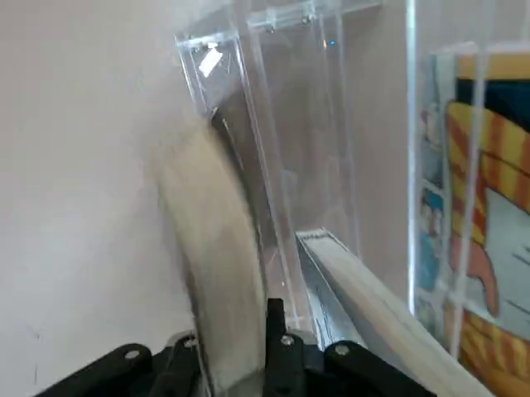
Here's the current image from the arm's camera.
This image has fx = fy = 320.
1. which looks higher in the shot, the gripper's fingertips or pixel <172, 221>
Pixel <172, 221>
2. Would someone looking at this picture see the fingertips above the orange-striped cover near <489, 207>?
No
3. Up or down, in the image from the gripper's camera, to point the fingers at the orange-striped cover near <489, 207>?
Up
